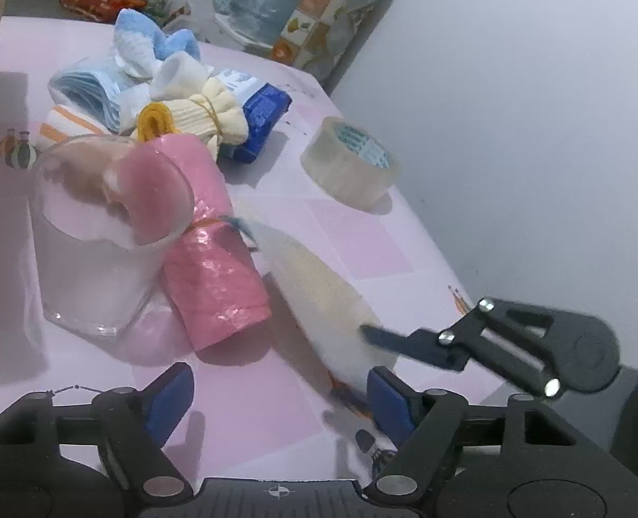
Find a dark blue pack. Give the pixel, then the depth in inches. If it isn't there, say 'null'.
(x=260, y=114), 12.6 in

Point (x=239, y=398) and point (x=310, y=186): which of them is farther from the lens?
Point (x=310, y=186).

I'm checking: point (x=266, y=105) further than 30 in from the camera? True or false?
False.

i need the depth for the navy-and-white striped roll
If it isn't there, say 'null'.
null

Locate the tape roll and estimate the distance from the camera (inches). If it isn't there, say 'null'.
(x=348, y=162), 14.7 in

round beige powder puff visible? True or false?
False.

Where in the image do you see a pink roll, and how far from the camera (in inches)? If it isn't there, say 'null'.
(x=211, y=270), 7.7 in

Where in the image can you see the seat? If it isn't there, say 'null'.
null

